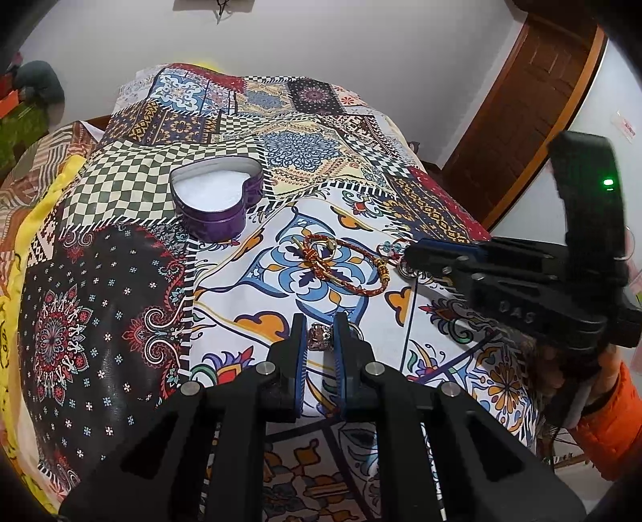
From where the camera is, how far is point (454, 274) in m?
0.139

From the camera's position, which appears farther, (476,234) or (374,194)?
(476,234)

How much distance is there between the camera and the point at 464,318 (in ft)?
0.480

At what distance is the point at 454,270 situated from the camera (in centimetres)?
14.1

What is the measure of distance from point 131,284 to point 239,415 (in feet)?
0.509

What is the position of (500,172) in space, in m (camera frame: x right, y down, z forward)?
(1.298, -0.626, 1.354)

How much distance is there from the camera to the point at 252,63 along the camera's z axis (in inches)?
38.33

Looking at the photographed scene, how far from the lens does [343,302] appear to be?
153mm

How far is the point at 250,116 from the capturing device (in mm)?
469

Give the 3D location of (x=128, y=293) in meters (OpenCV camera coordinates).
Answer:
(-0.144, 0.026, 0.141)

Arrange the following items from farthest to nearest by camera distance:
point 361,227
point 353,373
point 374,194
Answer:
point 374,194
point 361,227
point 353,373

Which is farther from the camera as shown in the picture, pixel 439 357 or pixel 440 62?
pixel 440 62

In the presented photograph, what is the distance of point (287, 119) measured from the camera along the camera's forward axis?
413 millimetres

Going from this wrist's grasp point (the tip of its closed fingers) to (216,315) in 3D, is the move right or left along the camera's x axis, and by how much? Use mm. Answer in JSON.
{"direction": "left", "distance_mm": 62}

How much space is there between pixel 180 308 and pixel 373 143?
1.911 feet

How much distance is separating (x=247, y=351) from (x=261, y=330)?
0.015 metres

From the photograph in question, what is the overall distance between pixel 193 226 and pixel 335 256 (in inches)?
4.97

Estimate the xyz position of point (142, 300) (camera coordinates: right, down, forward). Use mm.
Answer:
(-130, 30, 143)

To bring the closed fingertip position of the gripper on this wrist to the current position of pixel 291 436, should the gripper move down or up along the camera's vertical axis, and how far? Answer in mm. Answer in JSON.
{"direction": "down", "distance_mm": 40}

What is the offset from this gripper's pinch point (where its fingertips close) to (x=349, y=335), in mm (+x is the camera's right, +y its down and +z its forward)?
(12, -2, -30)

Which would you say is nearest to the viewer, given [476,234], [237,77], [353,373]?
[353,373]

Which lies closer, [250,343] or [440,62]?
[250,343]

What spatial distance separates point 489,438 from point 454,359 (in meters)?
0.081

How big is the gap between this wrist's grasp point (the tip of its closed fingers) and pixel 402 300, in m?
0.064

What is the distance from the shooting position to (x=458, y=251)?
15.6 centimetres

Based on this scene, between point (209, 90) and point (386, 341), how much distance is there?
24.33 inches

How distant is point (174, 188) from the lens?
8.09 inches
